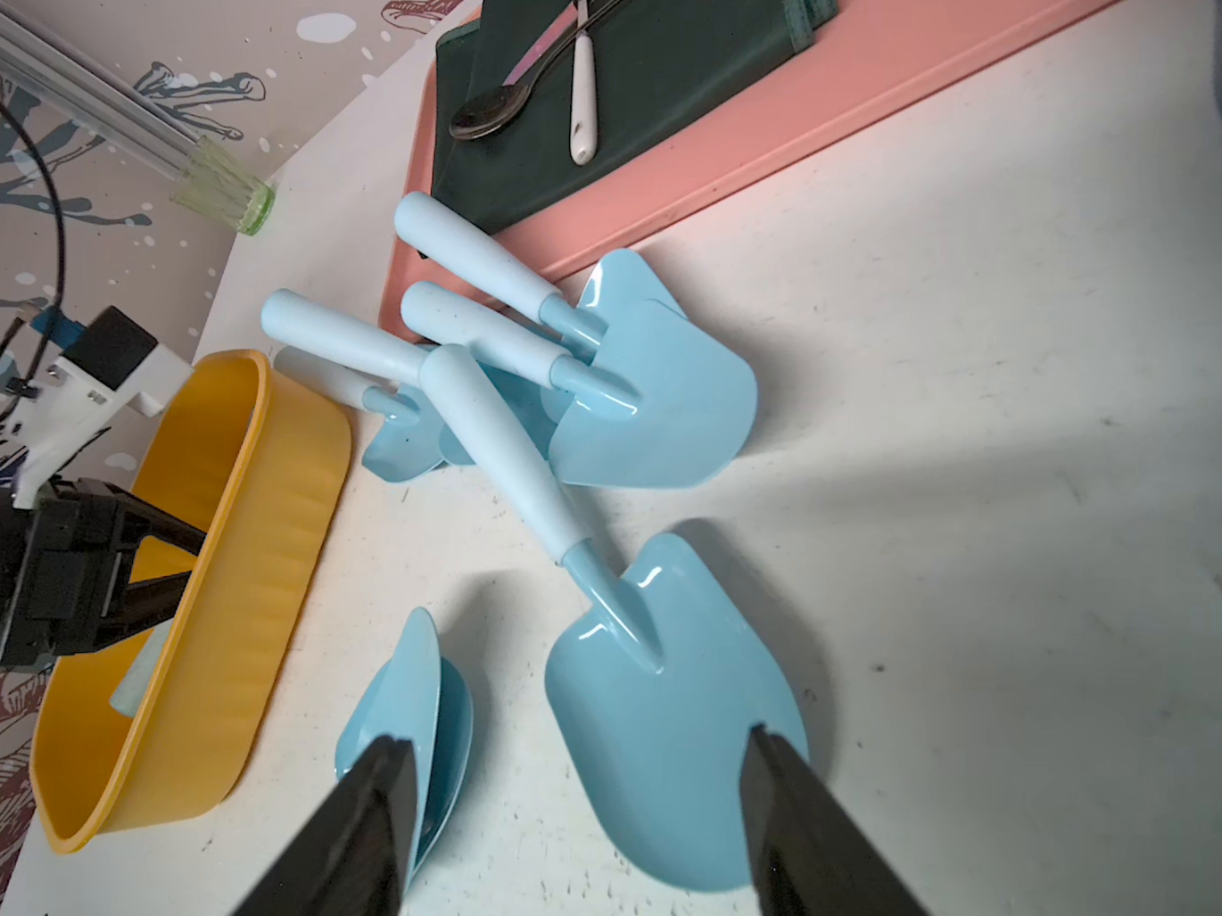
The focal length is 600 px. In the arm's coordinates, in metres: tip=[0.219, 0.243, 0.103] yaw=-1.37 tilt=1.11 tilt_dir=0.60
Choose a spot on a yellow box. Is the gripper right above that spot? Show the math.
Yellow box: pixel (243, 469)
Spot straight below the gripper: (792, 772)
Error right in the picture ≈ -0.236 m
Error up in the picture ≈ 0.124 m
Picture right, in the arm's axes = (cos(yaw), sin(yaw)) = (cos(-1.37), sin(-1.37)) = (0.199, -0.980)
Picture up, in the arm's axes = (-sin(yaw), cos(yaw)) = (0.980, 0.199)
Move = error right × picture right + error up × picture up = -0.236 × (0.199, -0.980) + 0.124 × (0.980, 0.199) = (0.075, 0.256) m
Goal = tip + move = (0.219, 0.243) + (0.075, 0.256) = (0.294, 0.499) m
Distance to move = √(0.075² + 0.256²) = 0.267 m
Lined up (within 0.02 m)? 0.267 ≥ 0.02, so no
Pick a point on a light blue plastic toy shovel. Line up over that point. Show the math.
Light blue plastic toy shovel: pixel (654, 424)
Spot straight below the gripper: (792, 772)
Error right in the picture ≈ -0.028 m
Error up in the picture ≈ 0.103 m
Picture right, in the arm's axes = (cos(yaw), sin(yaw)) = (cos(-1.37), sin(-1.37)) = (0.199, -0.980)
Picture up, in the arm's axes = (-sin(yaw), cos(yaw)) = (0.980, 0.199)
Move = error right × picture right + error up × picture up = -0.028 × (0.199, -0.980) + 0.103 × (0.980, 0.199) = (0.095, 0.048) m
Goal = tip + move = (0.219, 0.243) + (0.095, 0.048) = (0.314, 0.291) m
Distance to move = √(0.095² + 0.048²) = 0.106 m
Lined up already (within 0.02 m)? 0.106 ≥ 0.02, so no
